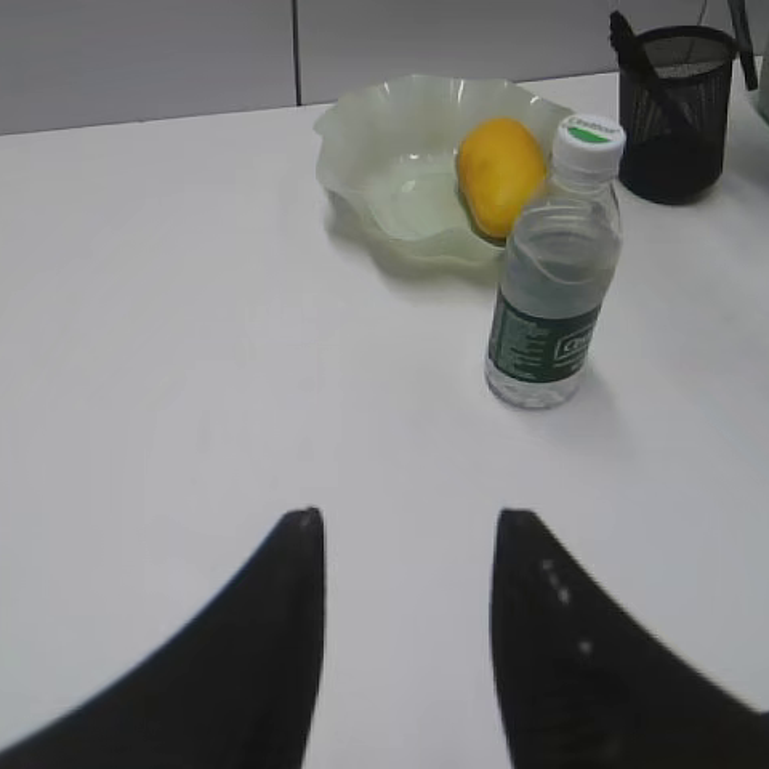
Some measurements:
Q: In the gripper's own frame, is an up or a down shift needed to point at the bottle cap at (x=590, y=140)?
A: up
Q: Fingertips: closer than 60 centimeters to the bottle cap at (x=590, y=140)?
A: yes
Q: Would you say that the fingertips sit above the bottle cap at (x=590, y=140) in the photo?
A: no
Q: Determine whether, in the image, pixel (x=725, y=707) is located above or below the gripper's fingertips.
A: below
